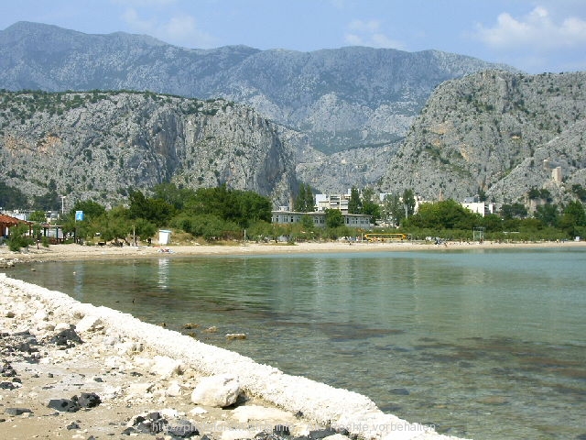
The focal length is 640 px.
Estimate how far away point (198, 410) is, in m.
9.270
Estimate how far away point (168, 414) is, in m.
9.039
